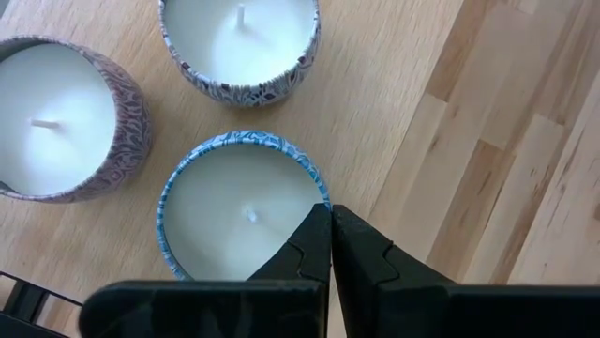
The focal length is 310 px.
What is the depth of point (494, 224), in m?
0.309
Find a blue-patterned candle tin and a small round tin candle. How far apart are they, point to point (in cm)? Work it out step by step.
Blue-patterned candle tin: at (261, 139), depth ≈ 10.9 cm
Small round tin candle: at (242, 43), depth ≈ 11.6 cm
Difference in the image plane ≈ 3.8 cm
Depth difference = 11.6 - 10.9 = 0.7 cm
Distance = √(difference in the image plane² + depth difference²) = √(3.8² + 0.7²) = 3.9 cm
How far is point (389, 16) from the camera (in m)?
0.152
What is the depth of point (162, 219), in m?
0.111
